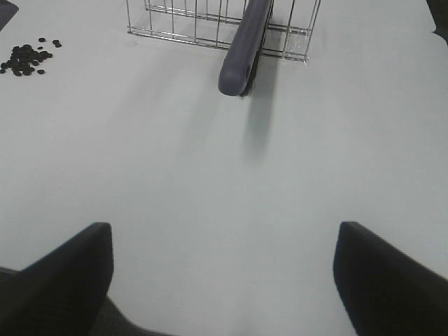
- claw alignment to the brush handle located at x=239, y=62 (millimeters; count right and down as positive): (+20, -35)
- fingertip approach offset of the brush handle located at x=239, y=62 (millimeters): 253
